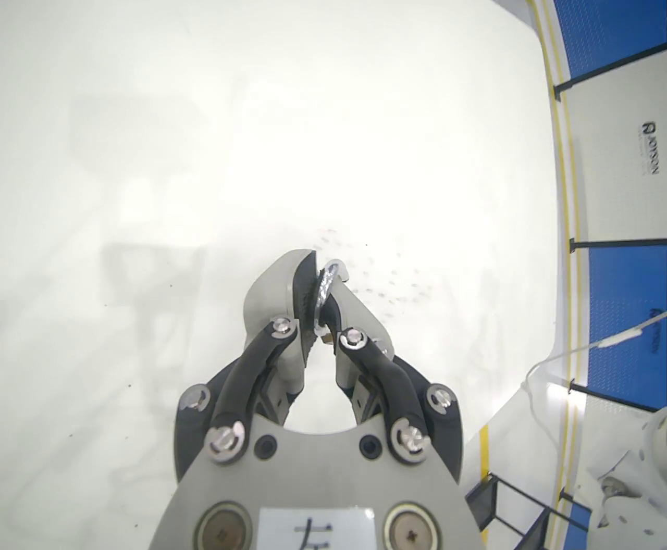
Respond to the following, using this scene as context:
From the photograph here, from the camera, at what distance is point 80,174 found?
0.392 ft

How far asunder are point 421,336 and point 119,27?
1.055 ft

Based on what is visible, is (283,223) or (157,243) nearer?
(157,243)

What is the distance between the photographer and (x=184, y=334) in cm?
15.0

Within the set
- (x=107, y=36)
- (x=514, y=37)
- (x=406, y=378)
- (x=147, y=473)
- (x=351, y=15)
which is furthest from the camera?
(x=514, y=37)

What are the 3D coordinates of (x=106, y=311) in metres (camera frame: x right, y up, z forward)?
(-0.119, -0.020, 0.130)

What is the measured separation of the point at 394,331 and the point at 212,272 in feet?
0.551

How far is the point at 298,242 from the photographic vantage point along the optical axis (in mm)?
180

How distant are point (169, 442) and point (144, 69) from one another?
22.2 cm

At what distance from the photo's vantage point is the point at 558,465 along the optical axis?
2.747 meters

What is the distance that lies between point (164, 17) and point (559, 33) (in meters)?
3.368

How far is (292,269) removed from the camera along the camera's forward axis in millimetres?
110

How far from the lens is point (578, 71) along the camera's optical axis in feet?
6.059

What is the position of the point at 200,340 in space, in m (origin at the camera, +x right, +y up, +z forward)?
(-0.078, -0.041, 0.155)

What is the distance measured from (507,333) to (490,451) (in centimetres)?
221.2

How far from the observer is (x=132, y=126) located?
0.128 m

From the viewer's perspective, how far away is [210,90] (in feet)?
0.476

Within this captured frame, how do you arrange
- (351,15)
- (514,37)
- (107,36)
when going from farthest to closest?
(514,37)
(351,15)
(107,36)

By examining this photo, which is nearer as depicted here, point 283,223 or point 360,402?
point 360,402

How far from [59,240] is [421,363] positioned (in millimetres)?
299

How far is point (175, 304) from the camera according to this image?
14.7cm

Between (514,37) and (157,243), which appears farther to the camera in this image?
(514,37)

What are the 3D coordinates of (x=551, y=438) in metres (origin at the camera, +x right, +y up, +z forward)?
(2.539, -1.821, 2.551)
